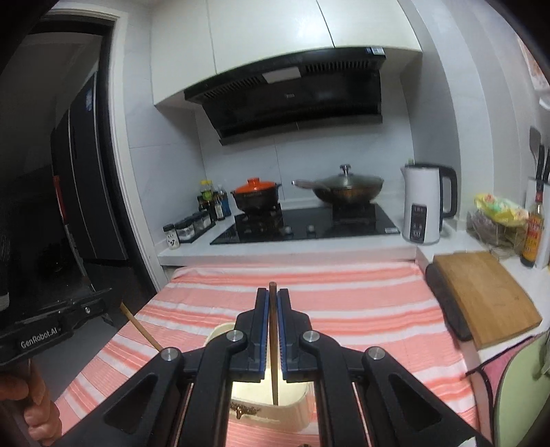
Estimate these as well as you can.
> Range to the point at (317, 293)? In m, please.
Roughly 0.544 metres from the viewpoint.
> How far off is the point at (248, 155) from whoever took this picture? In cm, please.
117.4 centimetres or so.
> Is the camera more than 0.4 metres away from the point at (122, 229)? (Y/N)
Y.
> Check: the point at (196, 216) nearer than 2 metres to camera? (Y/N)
Y.
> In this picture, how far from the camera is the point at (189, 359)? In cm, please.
Roughly 6.8 centimetres from the viewpoint.
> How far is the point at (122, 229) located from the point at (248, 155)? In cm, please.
It comes to 79.9 centimetres.
